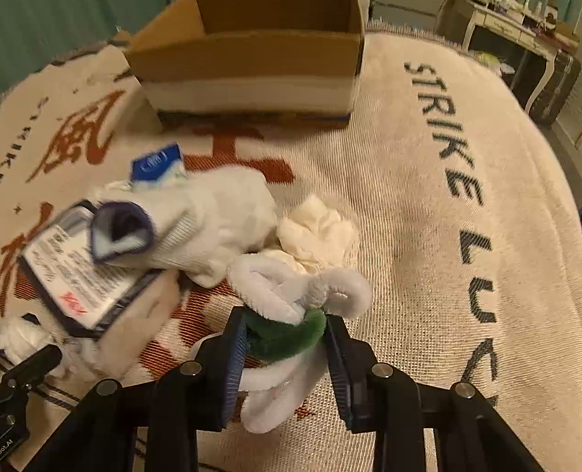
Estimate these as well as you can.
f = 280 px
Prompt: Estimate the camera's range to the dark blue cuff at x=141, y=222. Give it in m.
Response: 0.116 m

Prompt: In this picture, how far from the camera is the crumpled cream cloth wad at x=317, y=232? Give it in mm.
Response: 193 mm

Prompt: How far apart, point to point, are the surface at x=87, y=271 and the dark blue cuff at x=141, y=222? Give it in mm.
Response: 62 mm

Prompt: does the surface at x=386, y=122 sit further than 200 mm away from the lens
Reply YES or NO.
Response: YES

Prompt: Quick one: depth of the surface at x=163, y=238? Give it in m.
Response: 0.132 m

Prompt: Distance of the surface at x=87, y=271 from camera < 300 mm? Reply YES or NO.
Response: YES

